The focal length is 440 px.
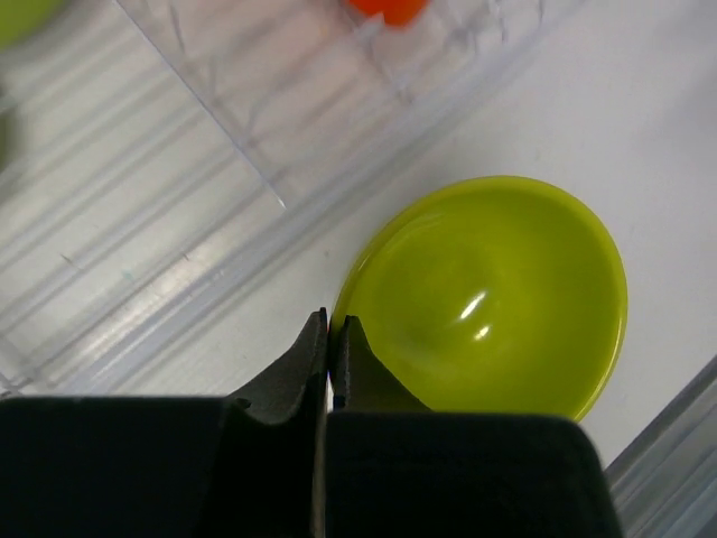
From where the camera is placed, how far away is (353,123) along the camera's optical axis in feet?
0.990

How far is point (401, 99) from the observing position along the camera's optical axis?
307mm

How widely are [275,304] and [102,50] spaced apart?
19.1 cm

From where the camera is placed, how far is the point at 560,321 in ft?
0.597

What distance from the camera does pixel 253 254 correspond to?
0.293 meters

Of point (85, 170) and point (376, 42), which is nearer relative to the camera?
point (85, 170)

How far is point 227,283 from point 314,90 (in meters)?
0.142

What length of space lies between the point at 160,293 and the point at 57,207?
0.080m

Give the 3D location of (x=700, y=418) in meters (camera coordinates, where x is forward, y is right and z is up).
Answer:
(0.369, 0.292, -0.125)

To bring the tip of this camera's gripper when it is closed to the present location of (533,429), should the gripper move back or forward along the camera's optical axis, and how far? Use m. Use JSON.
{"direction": "back", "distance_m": 0.117}

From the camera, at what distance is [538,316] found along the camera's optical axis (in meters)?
0.188

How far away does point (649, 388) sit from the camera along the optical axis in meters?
0.359

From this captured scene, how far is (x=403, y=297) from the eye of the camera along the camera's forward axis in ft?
0.619

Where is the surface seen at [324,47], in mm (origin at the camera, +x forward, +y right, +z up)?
(296, -22, 152)

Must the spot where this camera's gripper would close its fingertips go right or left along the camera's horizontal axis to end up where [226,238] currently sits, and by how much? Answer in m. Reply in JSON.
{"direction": "left", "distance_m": 0.080}

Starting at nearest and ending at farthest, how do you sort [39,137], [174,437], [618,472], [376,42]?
[174,437] < [39,137] < [376,42] < [618,472]

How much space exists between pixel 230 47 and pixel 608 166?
0.964ft

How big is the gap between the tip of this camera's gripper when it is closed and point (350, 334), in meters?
0.029

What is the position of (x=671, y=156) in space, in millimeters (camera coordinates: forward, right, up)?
(353, 256, 94)

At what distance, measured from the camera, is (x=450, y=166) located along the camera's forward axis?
31.7 centimetres

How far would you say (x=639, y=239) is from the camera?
35.0 cm

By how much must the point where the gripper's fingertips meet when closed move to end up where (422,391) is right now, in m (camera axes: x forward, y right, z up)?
(0.041, 0.035, -0.034)

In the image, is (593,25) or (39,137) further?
(593,25)

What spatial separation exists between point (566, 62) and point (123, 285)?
0.355 metres

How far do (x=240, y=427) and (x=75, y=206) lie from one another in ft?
0.945

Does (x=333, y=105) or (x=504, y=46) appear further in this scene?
(x=504, y=46)

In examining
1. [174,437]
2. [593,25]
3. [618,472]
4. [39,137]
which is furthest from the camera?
[618,472]
